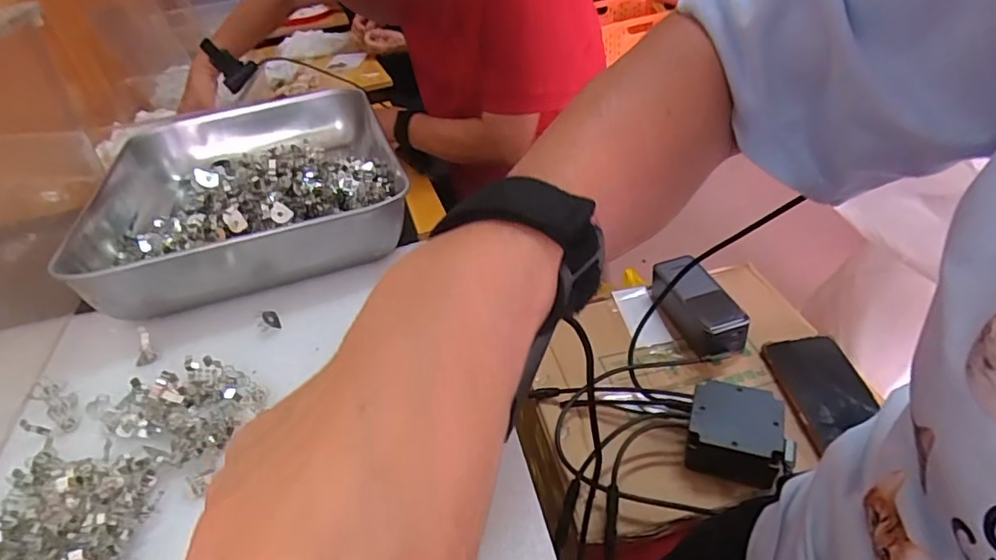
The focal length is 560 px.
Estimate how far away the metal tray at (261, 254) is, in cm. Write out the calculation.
Edges: (48, 266), (408, 178)
Physical size ≈ 26.7 cm
Apparent size = √((408 - 48)² + (266 - 178)²) = 371 px
Distance from the camera = focal length · physical size / apparent size = 560 · 26.7 / 371 = 40.3 cm
